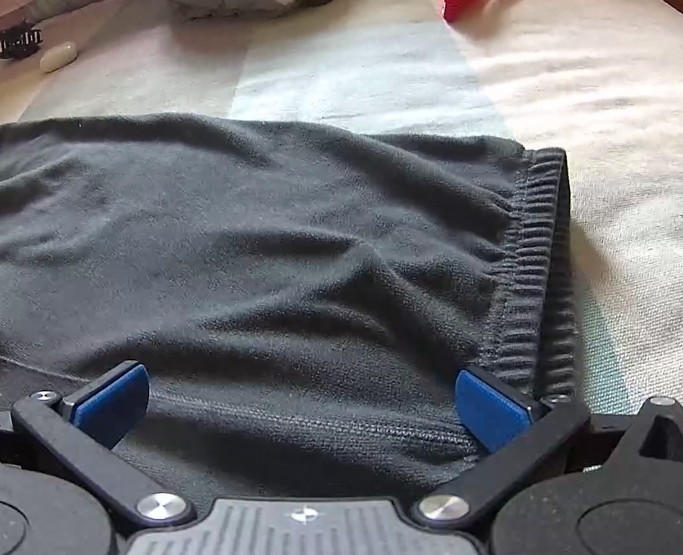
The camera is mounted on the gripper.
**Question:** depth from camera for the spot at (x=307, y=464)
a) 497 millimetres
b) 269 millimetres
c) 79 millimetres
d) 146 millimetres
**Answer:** d

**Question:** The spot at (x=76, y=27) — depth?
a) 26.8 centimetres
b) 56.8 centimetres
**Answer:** b

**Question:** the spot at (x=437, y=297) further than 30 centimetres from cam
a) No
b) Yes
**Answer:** a

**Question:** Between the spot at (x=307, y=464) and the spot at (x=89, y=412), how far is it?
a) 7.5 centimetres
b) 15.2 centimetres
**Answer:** a

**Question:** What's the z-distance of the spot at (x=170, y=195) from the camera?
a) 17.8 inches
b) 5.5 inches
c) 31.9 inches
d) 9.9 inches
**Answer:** d

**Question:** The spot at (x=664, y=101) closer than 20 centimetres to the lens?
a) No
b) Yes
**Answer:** a

